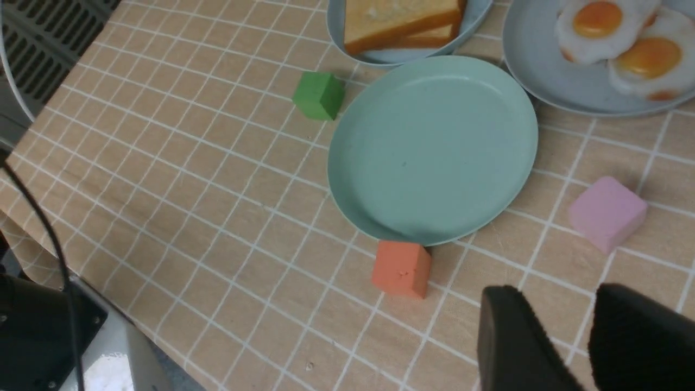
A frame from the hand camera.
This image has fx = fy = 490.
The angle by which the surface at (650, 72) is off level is 6°.
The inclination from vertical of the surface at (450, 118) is 89°.
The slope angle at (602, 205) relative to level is 1°.
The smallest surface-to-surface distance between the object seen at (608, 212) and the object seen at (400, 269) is 10.5 cm.
